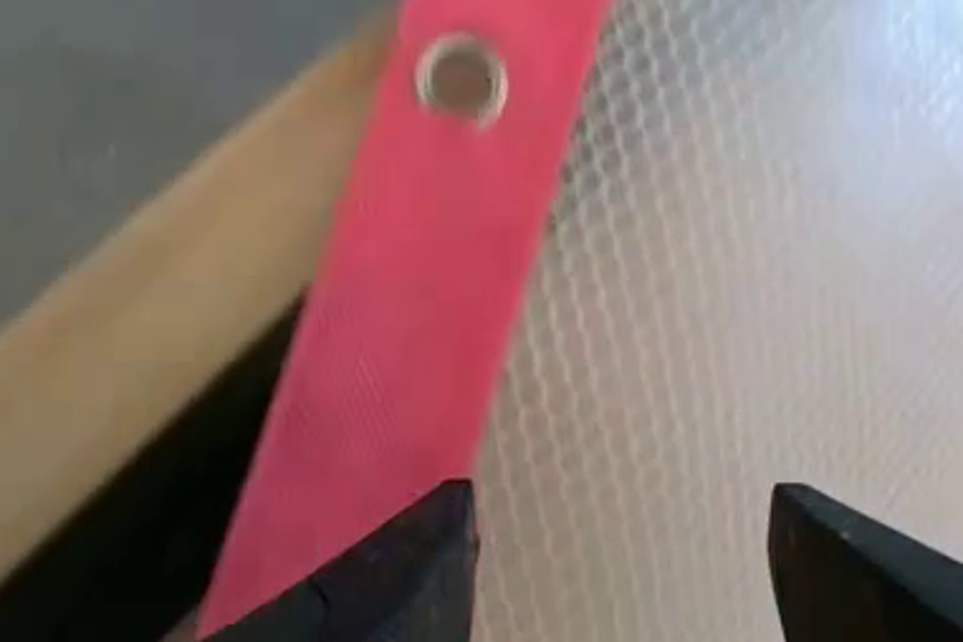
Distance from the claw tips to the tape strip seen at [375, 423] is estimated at thirty-four millimetres.
